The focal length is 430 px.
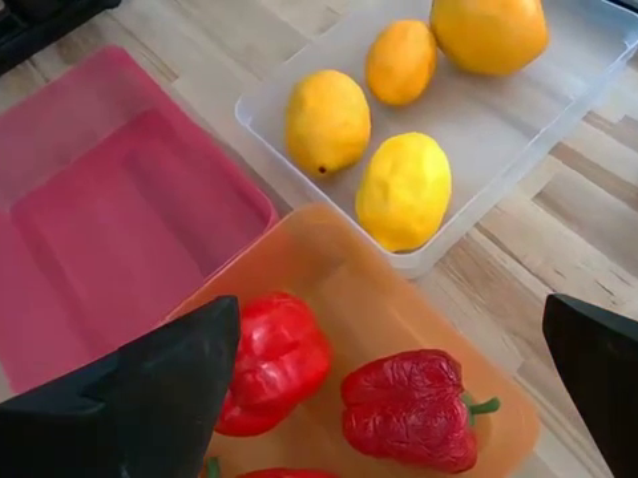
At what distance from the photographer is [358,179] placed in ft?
1.147

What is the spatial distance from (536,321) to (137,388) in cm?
27.3

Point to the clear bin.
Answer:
[527, 98]

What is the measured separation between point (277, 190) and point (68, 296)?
19.0 cm

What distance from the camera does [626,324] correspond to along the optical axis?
0.080 meters

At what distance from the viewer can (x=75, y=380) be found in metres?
0.068

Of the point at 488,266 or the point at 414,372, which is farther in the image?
the point at 488,266

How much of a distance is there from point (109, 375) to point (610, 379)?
3.48 inches

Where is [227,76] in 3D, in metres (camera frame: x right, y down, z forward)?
(-0.090, -0.163, 0.442)

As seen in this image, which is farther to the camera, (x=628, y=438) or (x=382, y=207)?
(x=382, y=207)

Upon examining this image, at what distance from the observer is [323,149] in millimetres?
312

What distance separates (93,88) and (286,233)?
25.1cm

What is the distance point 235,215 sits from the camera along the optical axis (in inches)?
14.41

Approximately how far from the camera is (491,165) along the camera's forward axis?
1.093 ft

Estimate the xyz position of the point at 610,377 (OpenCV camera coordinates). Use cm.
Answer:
(5.6, 2.7, 7.7)

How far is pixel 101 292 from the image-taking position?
0.363 meters

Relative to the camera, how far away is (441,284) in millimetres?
302
